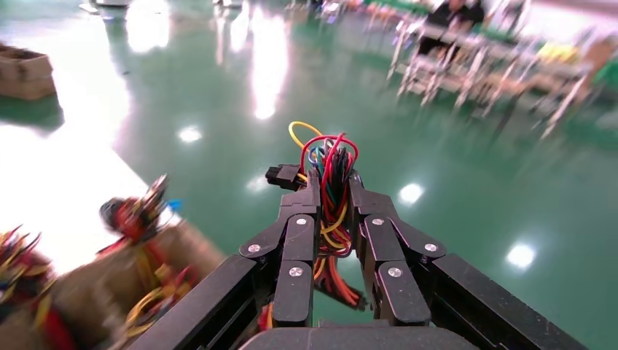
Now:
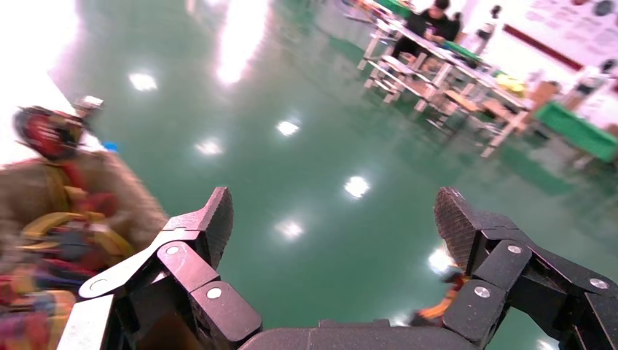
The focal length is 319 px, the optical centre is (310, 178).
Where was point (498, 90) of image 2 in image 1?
[544, 63]
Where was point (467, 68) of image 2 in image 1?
[502, 49]
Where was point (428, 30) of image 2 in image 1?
[452, 22]
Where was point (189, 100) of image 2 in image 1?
[233, 144]
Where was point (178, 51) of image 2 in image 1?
[216, 101]
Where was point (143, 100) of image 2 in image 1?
[194, 153]
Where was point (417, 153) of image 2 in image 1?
[468, 148]
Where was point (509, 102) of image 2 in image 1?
[560, 72]
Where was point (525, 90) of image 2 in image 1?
[576, 55]
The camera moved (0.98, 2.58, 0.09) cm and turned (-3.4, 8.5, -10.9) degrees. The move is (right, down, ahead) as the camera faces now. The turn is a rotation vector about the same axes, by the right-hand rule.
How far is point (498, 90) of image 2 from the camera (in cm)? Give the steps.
Same point in image 1: (544, 63)
Lens distortion: small
Corrected for the turn = (544, 63) rotated by (3.4, -8.5, 10.9) degrees = (499, 92)
Parallax in y = 92 - 90 = 2 px, too small to triangulate
Depth ≈ 285.6 cm
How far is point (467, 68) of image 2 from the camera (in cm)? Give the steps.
Same point in image 1: (502, 49)
Lens distortion: small
Corrected for the turn = (502, 49) rotated by (3.4, -8.5, 10.9) degrees = (467, 70)
Parallax in y = 70 - 68 = 2 px, too small to triangulate
Depth ≈ 303.8 cm
